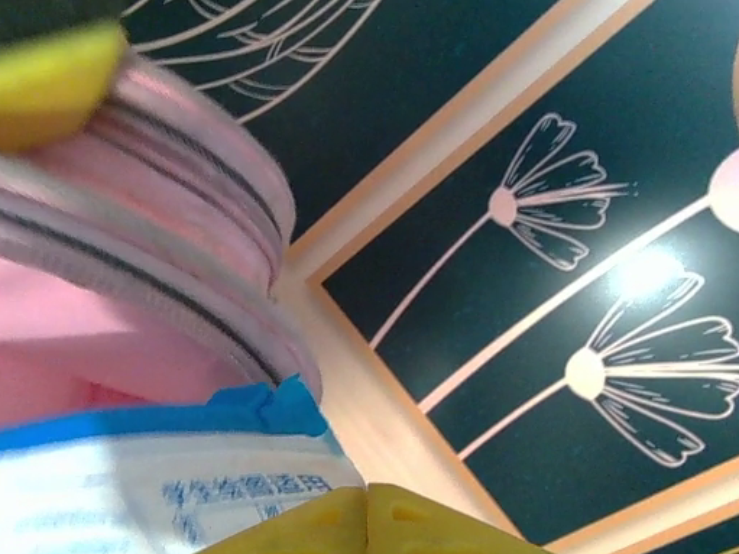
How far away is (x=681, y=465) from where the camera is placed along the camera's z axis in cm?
45.2

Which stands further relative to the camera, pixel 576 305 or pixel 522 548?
pixel 576 305

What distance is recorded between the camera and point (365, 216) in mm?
486

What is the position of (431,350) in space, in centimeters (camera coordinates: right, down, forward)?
(5.3, 6.4, 49.4)

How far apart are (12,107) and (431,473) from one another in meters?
0.493

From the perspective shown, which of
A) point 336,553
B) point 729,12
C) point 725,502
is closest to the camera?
point 336,553

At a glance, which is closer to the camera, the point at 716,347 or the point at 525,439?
the point at 716,347

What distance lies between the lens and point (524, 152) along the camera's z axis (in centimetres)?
43.9

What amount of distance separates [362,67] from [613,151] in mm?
201

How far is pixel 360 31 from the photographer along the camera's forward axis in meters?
0.457

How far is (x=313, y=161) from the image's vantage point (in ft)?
1.607

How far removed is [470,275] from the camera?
471 mm

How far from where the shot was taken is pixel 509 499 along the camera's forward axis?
1.644 feet

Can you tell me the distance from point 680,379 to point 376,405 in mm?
248

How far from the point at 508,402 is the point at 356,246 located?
18.5cm

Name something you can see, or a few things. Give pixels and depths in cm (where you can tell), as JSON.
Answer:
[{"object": "dark wall panel", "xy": [641, 277], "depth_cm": 43.2}, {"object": "packet", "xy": [64, 509]}]

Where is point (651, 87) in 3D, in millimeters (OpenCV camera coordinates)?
(195, -131, 406)

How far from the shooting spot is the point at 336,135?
48.0 centimetres
